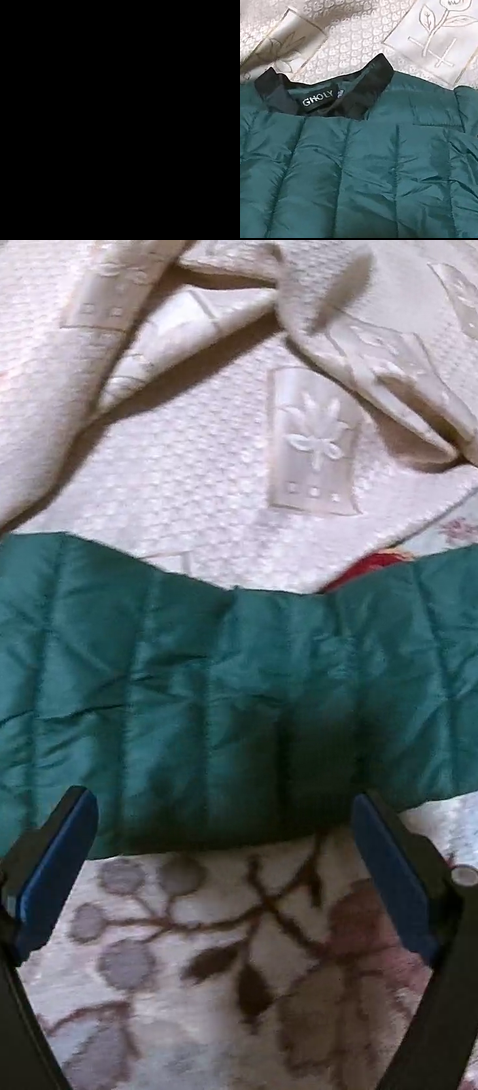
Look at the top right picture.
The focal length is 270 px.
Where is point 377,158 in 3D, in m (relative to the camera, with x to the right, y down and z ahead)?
(0.017, 0.035, 0.236)

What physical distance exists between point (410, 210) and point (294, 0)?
0.28 metres

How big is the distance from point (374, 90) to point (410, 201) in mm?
140

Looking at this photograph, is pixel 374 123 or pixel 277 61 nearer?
pixel 374 123

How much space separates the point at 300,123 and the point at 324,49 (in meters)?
0.14

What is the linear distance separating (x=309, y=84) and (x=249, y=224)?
0.635 feet

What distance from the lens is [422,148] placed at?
241mm

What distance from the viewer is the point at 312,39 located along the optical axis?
35.4 centimetres

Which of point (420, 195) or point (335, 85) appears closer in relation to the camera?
point (420, 195)

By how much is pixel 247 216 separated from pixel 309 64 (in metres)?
0.23

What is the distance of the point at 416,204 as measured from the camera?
0.674 feet

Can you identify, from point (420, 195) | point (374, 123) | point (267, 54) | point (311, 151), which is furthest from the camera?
point (267, 54)

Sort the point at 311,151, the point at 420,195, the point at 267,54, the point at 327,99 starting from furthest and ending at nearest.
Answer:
1. the point at 267,54
2. the point at 327,99
3. the point at 311,151
4. the point at 420,195

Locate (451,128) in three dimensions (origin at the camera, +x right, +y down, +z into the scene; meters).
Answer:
(0.098, 0.008, 0.275)

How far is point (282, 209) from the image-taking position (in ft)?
0.61

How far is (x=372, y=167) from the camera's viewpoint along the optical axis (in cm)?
22.9

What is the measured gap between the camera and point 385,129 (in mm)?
257

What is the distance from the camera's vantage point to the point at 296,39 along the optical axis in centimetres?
33.9

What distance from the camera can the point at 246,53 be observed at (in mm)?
314

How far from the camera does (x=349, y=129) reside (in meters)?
0.26

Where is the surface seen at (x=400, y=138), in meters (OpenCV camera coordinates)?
(0.039, 0.018, 0.249)

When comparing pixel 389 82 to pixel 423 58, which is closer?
pixel 389 82

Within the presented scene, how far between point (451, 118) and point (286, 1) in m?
0.25
